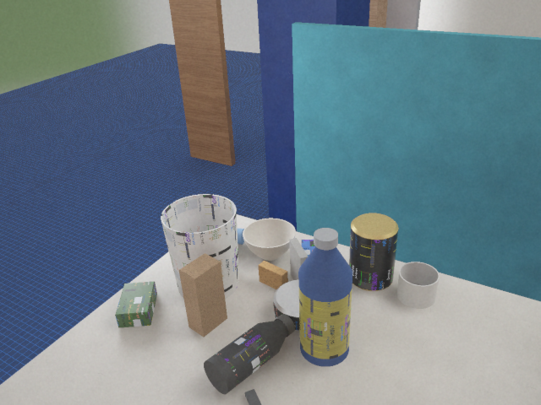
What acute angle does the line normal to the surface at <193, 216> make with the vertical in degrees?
88
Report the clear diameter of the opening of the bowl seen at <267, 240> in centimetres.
9
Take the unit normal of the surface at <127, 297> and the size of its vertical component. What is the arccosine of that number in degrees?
0
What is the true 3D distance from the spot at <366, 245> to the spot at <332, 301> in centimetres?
17
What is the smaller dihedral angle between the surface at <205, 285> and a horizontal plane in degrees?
90
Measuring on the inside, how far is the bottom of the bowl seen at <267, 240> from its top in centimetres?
4
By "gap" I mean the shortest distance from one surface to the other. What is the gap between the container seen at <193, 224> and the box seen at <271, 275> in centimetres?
3
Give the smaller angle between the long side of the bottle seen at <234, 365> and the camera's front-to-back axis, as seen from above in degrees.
47
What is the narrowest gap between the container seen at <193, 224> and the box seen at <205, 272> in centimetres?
1
